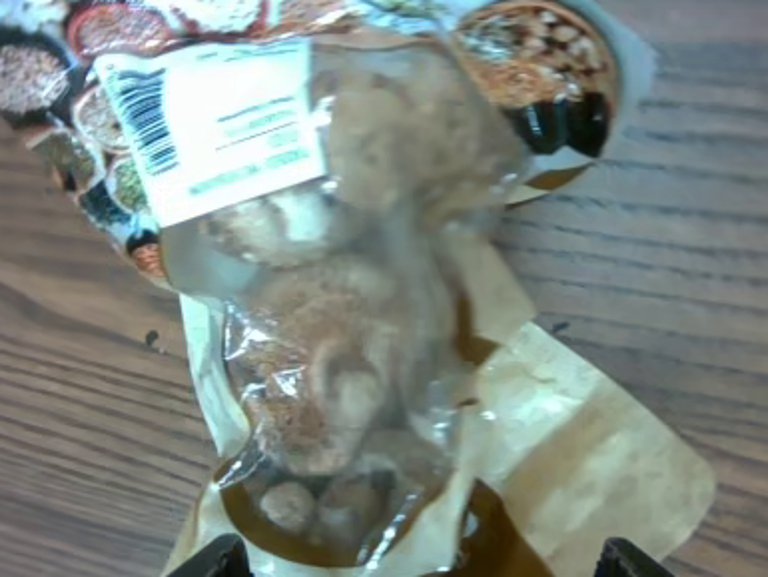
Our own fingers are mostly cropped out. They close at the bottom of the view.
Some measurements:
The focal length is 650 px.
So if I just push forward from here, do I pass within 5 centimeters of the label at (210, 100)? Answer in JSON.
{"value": false}
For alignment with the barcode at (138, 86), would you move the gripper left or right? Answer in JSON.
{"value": "left"}
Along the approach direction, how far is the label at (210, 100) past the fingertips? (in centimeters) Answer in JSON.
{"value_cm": 7}
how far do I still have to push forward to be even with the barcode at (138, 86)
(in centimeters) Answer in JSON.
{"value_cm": 7}
